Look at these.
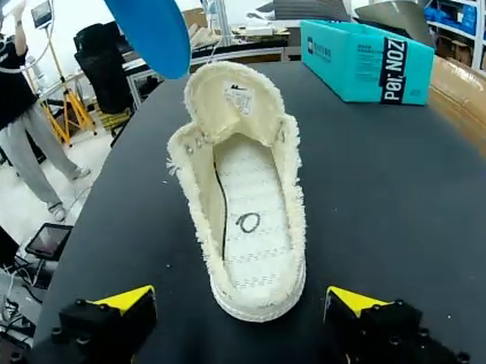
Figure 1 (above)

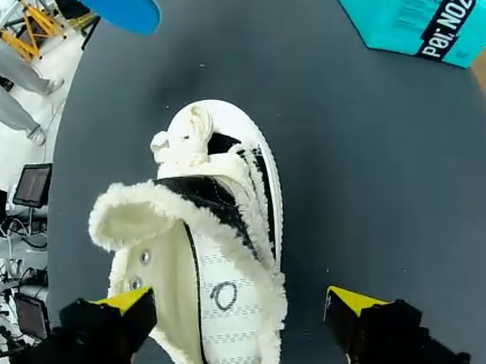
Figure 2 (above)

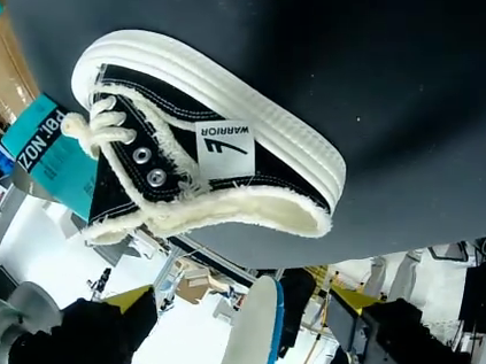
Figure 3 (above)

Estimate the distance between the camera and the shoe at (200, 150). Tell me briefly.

Looks like 137 mm.

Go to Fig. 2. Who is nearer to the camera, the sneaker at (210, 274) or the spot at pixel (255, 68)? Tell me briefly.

The sneaker at (210, 274).

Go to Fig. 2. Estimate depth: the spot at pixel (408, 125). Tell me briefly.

It's roughly 232 mm from the lens.

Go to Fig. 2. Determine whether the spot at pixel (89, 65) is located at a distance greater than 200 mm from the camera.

yep

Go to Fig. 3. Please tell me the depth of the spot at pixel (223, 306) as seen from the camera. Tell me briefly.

About 2883 mm from the camera.

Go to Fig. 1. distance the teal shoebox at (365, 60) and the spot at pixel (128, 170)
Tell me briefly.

The distance is about 459 mm.

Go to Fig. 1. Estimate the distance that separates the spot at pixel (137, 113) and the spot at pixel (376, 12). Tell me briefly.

Roughly 2311 mm.

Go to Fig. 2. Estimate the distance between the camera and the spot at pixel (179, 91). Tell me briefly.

The spot at pixel (179, 91) sits about 268 mm away.

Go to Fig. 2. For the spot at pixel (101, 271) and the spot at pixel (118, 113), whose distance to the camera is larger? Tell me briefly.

The spot at pixel (118, 113).

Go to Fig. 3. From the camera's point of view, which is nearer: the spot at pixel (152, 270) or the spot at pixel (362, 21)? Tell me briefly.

Closer: the spot at pixel (362, 21)

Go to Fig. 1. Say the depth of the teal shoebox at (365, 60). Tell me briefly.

About 371 mm.

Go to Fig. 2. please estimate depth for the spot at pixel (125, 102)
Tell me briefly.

Approximately 274 mm.

